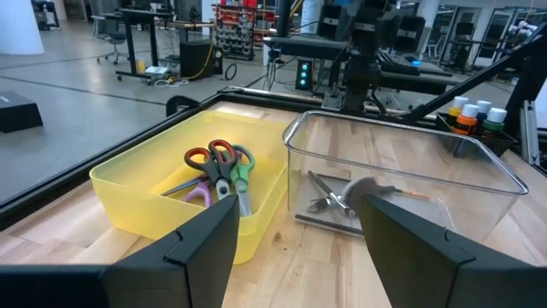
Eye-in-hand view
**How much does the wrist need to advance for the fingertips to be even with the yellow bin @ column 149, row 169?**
Around 251 millimeters

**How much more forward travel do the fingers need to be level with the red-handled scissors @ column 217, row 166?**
Around 276 millimeters

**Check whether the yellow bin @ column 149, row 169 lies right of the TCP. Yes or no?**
No

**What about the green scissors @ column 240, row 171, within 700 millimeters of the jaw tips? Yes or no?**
Yes

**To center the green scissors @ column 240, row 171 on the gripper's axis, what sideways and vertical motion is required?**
Left by 63 millimeters, then down by 103 millimeters

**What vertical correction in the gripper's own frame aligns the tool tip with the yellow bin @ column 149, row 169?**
Down by 90 millimeters

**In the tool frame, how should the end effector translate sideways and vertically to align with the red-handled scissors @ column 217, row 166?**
Left by 96 millimeters, then down by 95 millimeters

